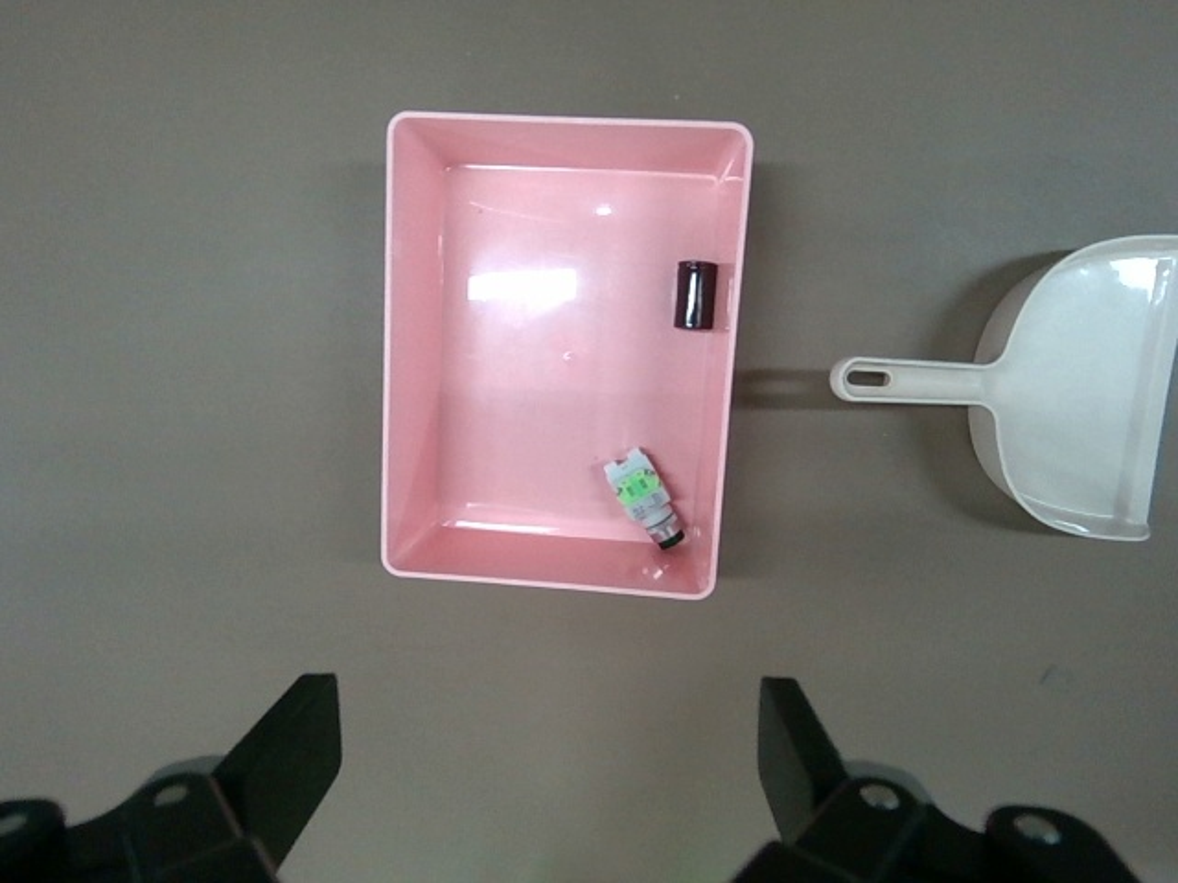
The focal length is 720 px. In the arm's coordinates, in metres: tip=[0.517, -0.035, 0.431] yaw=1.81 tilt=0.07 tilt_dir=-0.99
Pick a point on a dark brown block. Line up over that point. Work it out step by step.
Dark brown block: at (692, 297)
Going straight down, the gripper lands at: (618, 466)
Error right in the picture ≈ 0.060 m
Error up in the picture ≈ 0.133 m
Picture right, in the arm's axes = (cos(yaw), sin(yaw)) = (cos(1.81), sin(1.81)) = (-0.237, 0.972)
Picture up, in the arm's axes = (-sin(yaw), cos(yaw)) = (-0.972, -0.237)
Move = error right × picture right + error up × picture up = 0.060 × (-0.237, 0.972) + 0.133 × (-0.972, -0.237) = (-0.143, 0.027) m
Target = tip + move = (0.517, -0.035) + (-0.143, 0.027) = (0.374, -0.008) m
Length of the move = √((-0.143)² + 0.027²) = 0.146 m
Already lined up (within 0.02 m)? 0.146 ≥ 0.02, so no
